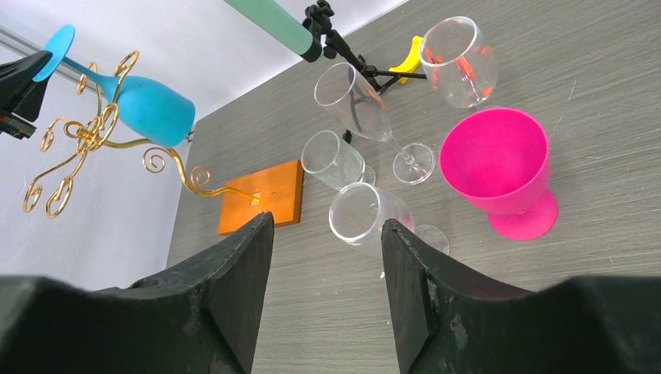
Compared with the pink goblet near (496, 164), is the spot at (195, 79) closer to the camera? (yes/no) No.
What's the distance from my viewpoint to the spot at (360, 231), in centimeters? Roughly 33.9 centimeters.
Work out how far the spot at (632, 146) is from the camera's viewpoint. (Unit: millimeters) Roughly 358 millimeters.
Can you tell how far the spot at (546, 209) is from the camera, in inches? Roughly 15.0 inches.
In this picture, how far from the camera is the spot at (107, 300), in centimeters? Roughly 4.2 centimeters.
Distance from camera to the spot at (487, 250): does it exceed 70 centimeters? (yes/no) No.
